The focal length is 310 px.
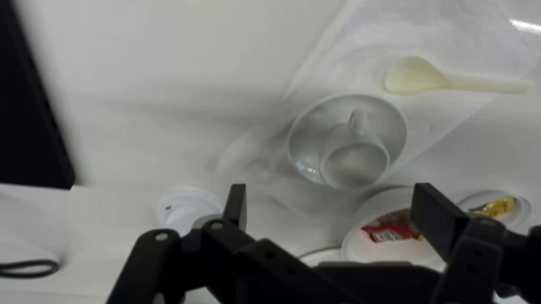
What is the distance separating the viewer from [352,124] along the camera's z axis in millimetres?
308

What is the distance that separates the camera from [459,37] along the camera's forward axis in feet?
0.842

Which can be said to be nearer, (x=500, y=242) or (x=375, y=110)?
(x=500, y=242)

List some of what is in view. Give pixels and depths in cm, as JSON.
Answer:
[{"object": "cup", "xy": [354, 166], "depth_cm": 34.0}]

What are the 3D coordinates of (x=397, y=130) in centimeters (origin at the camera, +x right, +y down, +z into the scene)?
(12.4, -2.3, 30.7)

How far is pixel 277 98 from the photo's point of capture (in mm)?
299

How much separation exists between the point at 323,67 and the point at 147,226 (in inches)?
12.67

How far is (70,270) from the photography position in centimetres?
49.9

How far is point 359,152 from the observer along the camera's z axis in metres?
0.327

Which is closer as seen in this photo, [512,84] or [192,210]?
[512,84]

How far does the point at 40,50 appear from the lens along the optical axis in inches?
10.76

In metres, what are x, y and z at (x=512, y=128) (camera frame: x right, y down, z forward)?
(0.245, -0.026, 0.316)

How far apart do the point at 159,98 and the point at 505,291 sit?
1.698 feet

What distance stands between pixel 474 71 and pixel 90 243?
524 millimetres

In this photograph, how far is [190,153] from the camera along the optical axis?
1.138 ft

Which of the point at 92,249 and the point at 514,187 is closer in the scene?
the point at 514,187

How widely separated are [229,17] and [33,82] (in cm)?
19.2

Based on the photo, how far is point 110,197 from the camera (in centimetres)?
39.5
